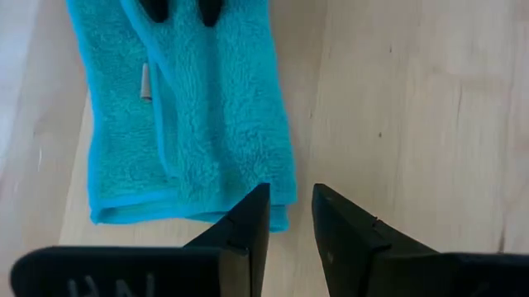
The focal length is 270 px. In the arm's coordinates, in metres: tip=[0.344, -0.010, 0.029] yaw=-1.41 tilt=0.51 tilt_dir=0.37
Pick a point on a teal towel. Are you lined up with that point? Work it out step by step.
Teal towel: at (188, 148)
Where the gripper would land: (293, 197)
Offset right in the picture: about -0.052 m
Offset up in the picture: about 0.025 m
Picture right, in the arm's axes = (cos(yaw), sin(yaw)) = (cos(-1.41), sin(-1.41)) = (0.160, -0.987)
Picture up, in the arm's axes = (-sin(yaw), cos(yaw)) = (0.987, 0.160)
Move = offset right * picture right + offset up * picture up = -0.052 * (0.160, -0.987) + 0.025 * (0.987, 0.160) = (0.016, 0.055) m
Goal = tip + move = (0.344, -0.010) + (0.016, 0.055) = (0.360, 0.045) m
Length of the move = sqrt(0.016^2 + 0.055^2) = 0.057 m
Lined up (within 0.02 m)? 0.057 >= 0.02, so no
